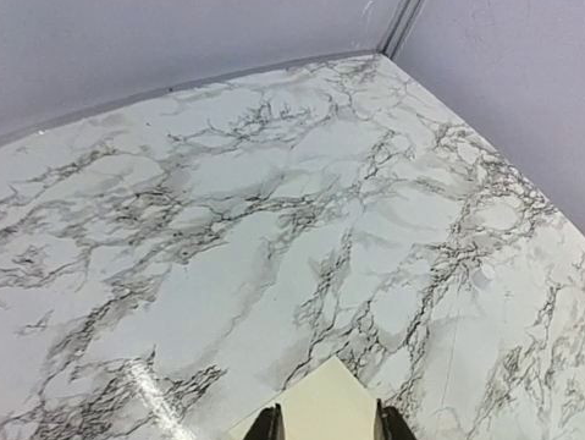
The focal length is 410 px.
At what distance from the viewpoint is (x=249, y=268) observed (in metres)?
0.366

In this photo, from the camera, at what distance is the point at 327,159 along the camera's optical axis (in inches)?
19.05

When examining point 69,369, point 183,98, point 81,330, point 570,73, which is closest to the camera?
point 69,369

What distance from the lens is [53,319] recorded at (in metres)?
0.285

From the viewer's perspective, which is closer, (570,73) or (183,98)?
(183,98)

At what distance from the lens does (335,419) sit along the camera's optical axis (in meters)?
0.296

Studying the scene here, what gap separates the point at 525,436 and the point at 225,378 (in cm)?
28.8

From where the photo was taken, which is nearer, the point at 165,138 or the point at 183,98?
the point at 165,138

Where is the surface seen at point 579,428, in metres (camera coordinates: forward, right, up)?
(0.329, 0.303, -0.229)

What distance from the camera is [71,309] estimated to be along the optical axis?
29.5 cm

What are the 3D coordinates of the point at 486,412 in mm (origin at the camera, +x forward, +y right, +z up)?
(326, 177, -181)

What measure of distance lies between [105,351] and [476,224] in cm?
43.8

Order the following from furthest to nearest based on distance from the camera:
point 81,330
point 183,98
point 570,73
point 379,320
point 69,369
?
point 570,73 > point 183,98 > point 379,320 > point 81,330 > point 69,369

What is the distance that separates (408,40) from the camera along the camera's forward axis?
0.744 meters

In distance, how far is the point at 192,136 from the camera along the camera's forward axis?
17.68 inches

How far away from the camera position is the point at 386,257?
16.28 inches

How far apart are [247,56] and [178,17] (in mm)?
142

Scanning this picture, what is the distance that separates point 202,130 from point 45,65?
0.646 ft

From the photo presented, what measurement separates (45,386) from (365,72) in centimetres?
62.5

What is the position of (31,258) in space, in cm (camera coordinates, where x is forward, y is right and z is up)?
(30.9, -22.7, -3.4)

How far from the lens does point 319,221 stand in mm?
421

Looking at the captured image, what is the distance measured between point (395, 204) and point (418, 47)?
0.436 m

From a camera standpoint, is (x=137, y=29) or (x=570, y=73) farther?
(x=570, y=73)
